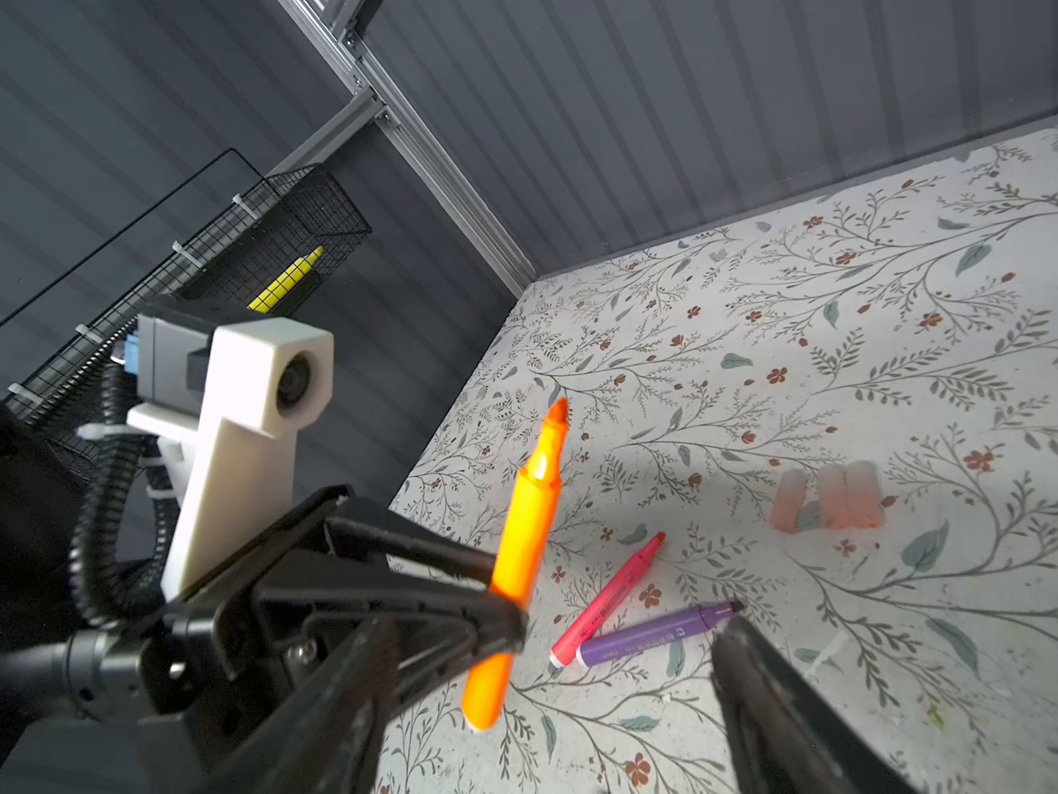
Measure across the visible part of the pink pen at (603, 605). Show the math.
Real size: about 12.2 cm
Endpoints: (553, 664), (664, 535)
Size in pixels = sqrt((664 - 553)^2 + (664 - 535)^2) = 170 px
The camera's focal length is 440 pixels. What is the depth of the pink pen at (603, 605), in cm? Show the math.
Depth = focal length * real size / size in pixels = 440 * 12.2 / 170 = 31.6 cm
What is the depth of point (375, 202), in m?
0.709
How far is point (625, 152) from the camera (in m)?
0.608
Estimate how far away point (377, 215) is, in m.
0.710
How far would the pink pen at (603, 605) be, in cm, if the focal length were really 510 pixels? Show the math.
Depth = focal length * real size / size in pixels = 510 * 12.2 / 170 = 36.6 cm
